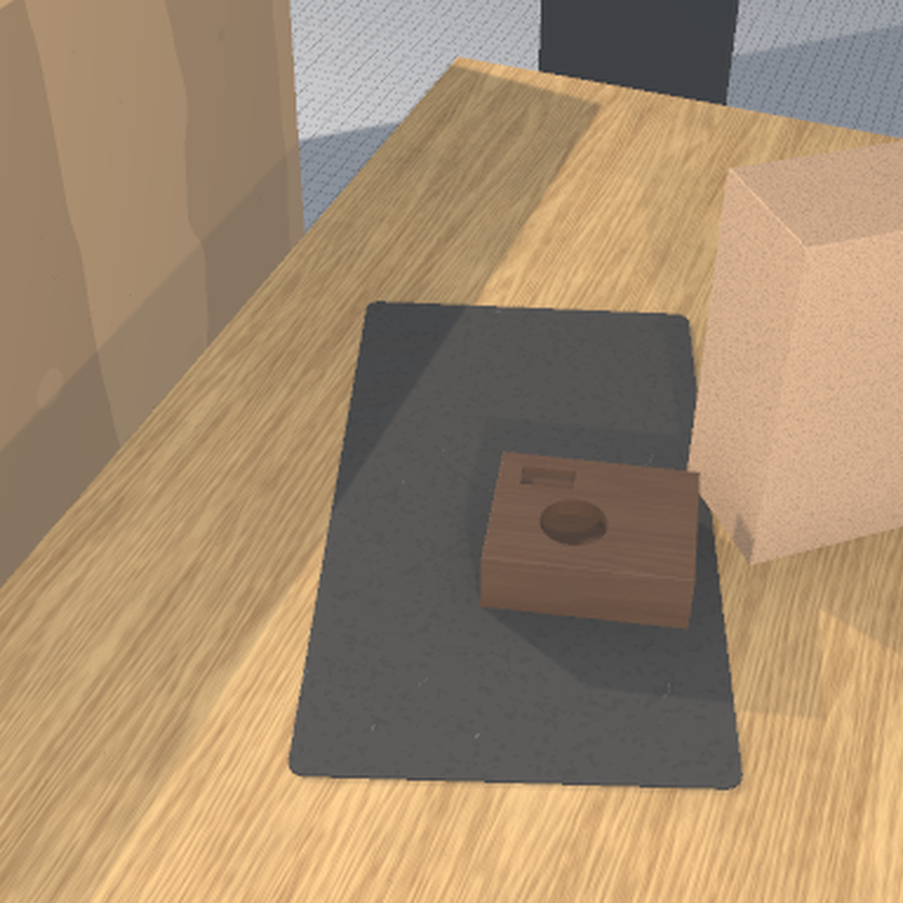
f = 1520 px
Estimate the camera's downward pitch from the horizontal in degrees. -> 39°.
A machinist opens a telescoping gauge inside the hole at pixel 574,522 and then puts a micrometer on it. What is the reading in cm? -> 4.1 centimetres.
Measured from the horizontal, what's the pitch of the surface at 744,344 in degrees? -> 90°.
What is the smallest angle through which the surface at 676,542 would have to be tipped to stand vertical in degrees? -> 90°.
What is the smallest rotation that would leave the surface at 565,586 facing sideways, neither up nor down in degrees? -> 0°.
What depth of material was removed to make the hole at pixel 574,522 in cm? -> 1.2 centimetres.
